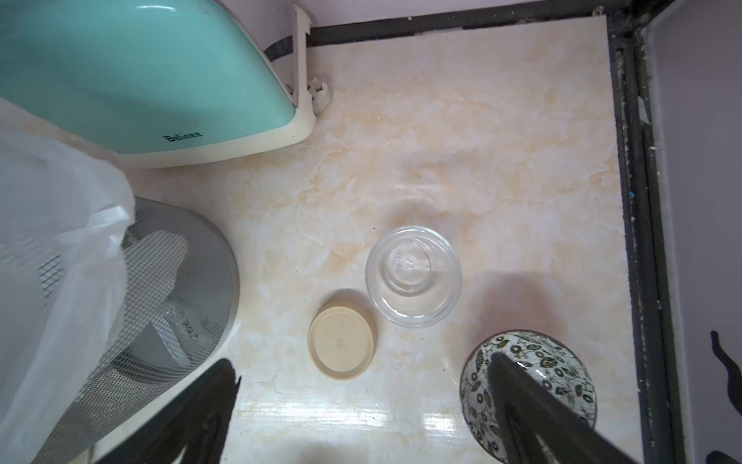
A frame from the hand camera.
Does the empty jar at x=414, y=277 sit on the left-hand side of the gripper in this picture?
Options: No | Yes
No
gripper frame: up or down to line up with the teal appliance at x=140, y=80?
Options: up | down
up
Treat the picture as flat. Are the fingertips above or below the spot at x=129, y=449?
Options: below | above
above
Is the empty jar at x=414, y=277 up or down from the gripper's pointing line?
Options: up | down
down
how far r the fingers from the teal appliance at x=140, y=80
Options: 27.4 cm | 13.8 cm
27.4 cm
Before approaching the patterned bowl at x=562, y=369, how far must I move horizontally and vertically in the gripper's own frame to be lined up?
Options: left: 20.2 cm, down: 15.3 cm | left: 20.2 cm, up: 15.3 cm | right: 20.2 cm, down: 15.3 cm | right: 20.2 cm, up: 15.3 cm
right: 20.2 cm, down: 15.3 cm
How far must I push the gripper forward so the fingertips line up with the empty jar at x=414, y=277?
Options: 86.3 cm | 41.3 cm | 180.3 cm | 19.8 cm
19.8 cm
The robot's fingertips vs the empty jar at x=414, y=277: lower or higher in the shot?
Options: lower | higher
lower
